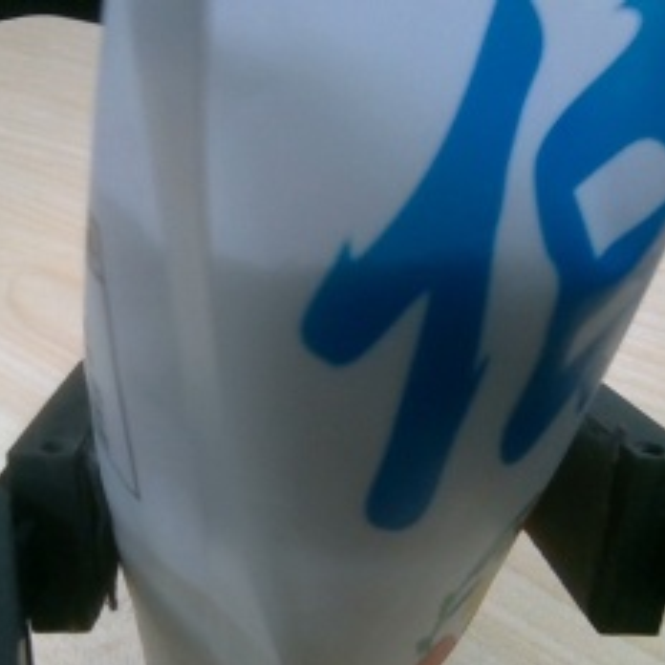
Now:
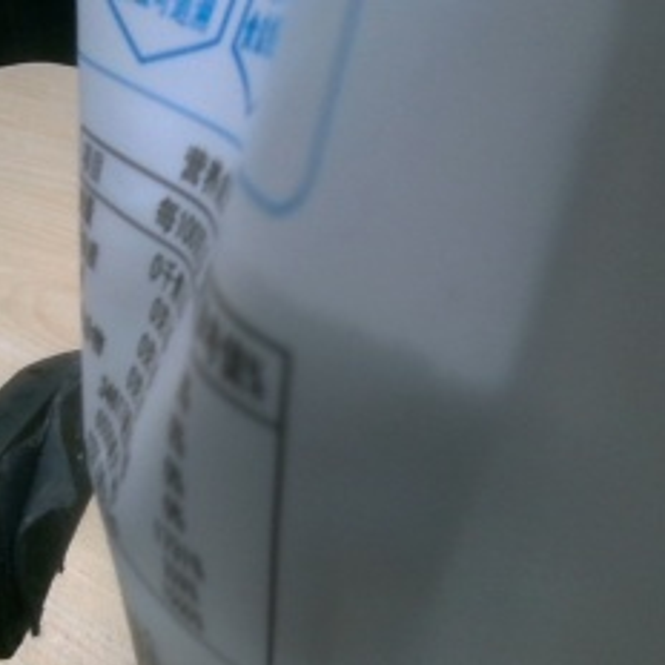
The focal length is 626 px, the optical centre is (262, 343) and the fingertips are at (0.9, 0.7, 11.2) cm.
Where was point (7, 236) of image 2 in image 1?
out of view
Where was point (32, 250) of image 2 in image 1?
[12, 229]
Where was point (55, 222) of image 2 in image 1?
[39, 196]
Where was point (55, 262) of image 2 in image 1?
[34, 242]
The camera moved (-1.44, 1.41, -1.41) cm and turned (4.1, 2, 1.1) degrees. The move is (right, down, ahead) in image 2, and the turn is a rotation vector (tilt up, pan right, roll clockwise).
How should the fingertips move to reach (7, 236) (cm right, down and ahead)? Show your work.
Match in image 1: out of view, so can't triangulate
Estimated depth ≈ 29.7 cm
Right of the camera = (x − centre x) × depth ÷ focal length = (7 − 262) × 29.7 ÷ 626 = -12.1 cm
Down from the camera = (y − centre y) × depth ÷ focal length = (236 − 343) × 29.7 ÷ 626 = -5.1 cm
Offset = (right, down, depth) − fingertips = (-12.1, -5.1, 29.7) − (0.9, 0.7, 11.2) = (-13.0, -5.8, 18.5) cm
Between the fingers? no
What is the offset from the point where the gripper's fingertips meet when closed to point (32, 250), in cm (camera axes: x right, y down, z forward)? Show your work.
Match in image 1: (12, 229)
Lens distortion: small
With the camera's turn undone = (12, 229) rotated by (-4.1, -2, -1.1) degrees = (-13, 278)
Shift in x = -13 − 32 = -45 px
Pixels from centre = -13 − 262 = -275 px
Depth = (focal length × move right − pixels from centre × move ahead) ÷ shift = (626 × (-1.44) − (-275) × (-1.41)) ÷ (-45) = (-901.44 − 387.75) ÷ (-45) = -1289.19 ÷ (-45) = 28.6 cm
Right of the camera = (x − centre x) × depth ÷ focal length = (32 − 262) × 28.6 ÷ 626 = -10.5 cm
Down from the camera = (y − centre y) × depth ÷ focal length = (250 − 343) × 28.6 ÷ 626 = -4.2 cm
Offset = (right, down, depth) − fingertips = (-10.5, -4.2, 28.6) − (0.9, 0.7, 11.2) = (-11.4, -4.9, 17.4) cm
Between the fingers? no
